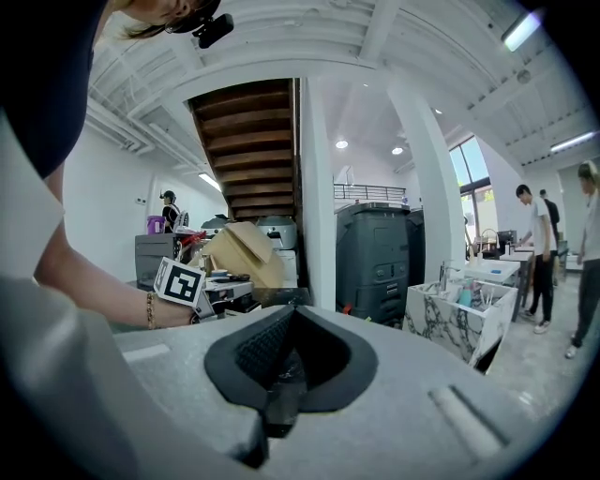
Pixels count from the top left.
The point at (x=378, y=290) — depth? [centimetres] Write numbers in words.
eighty-seven centimetres
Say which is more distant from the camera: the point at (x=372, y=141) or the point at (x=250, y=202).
the point at (x=372, y=141)
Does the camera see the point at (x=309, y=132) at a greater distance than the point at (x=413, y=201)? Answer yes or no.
no
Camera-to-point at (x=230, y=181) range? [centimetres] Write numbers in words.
two hundred one centimetres
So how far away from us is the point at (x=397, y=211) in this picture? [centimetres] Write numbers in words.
ninety-two centimetres
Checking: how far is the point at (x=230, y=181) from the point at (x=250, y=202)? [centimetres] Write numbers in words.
fifty-three centimetres
